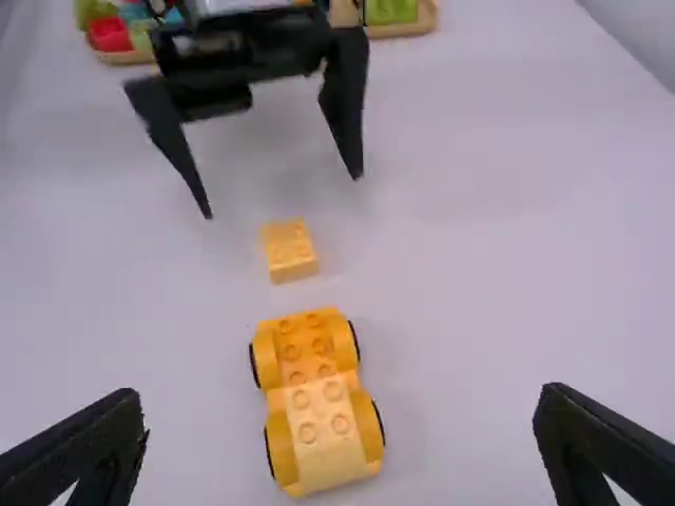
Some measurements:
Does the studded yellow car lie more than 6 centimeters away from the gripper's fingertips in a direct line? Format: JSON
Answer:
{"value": true}
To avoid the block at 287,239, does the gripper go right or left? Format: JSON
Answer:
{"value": "right"}
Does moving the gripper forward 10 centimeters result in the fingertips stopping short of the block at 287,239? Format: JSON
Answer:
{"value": true}
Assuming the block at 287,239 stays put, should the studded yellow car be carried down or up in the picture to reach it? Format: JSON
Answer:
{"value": "up"}
